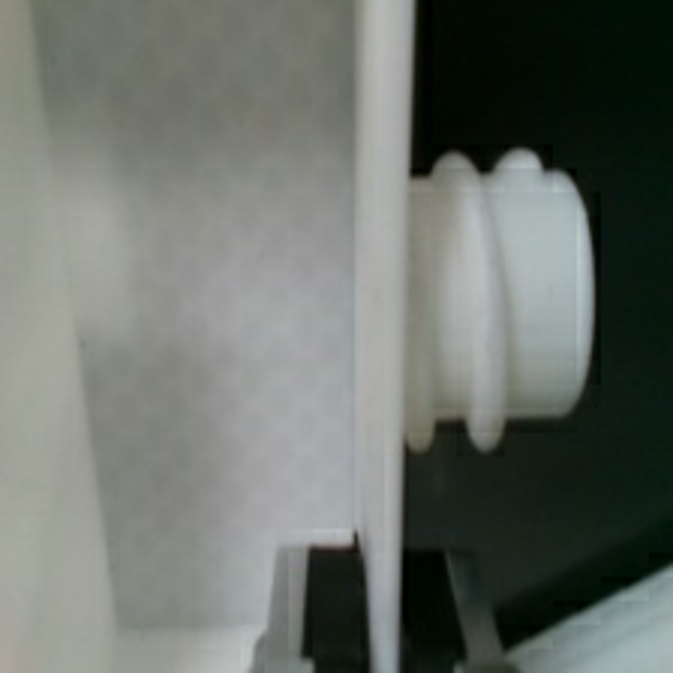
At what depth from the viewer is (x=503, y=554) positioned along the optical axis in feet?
0.41
